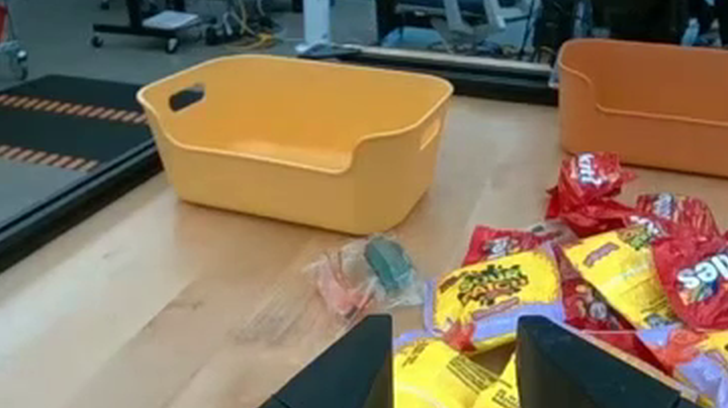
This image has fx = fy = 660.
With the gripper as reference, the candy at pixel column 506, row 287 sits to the right.
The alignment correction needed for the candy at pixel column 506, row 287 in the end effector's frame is 4 centimeters to the right and 9 centimeters down.
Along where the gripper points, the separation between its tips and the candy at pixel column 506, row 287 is 22 centimeters.
